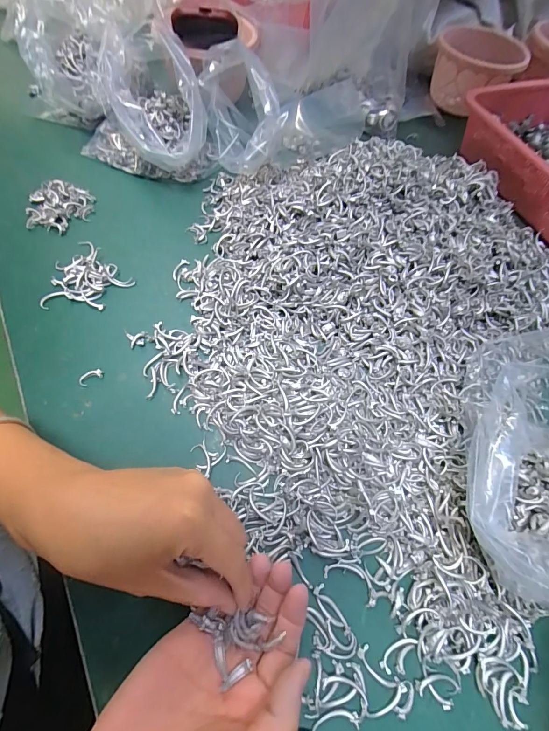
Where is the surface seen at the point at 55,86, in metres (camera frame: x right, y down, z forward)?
(-0.286, -0.365, 0.459)

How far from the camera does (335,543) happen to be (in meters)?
0.275

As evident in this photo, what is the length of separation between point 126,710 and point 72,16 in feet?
2.348

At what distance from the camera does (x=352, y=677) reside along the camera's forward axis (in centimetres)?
23.4

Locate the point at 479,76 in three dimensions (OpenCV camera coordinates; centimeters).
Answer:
(31.4, -44.2, 53.7)

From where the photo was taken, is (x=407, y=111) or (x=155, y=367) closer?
(x=155, y=367)

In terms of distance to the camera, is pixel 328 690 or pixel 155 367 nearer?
pixel 328 690

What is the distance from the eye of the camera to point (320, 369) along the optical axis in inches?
13.63

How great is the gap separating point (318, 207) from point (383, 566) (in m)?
0.360

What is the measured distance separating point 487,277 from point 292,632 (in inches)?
14.40

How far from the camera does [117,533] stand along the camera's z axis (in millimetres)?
167

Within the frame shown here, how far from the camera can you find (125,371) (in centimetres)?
33.1

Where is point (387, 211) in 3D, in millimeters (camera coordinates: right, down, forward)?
(128, -175, 399)

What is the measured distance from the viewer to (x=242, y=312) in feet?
1.195

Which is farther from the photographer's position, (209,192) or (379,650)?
(209,192)

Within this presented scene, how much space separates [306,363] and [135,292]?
201 mm

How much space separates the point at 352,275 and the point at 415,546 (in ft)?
0.862

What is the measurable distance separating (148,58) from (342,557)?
613 mm

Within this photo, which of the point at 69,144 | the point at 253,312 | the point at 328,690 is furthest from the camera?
the point at 69,144

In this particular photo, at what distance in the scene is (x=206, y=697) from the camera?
179 millimetres

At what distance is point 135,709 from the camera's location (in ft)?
0.541

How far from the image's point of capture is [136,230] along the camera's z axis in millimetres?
423

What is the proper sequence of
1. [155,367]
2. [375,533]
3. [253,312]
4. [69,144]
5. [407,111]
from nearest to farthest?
[375,533]
[155,367]
[253,312]
[69,144]
[407,111]
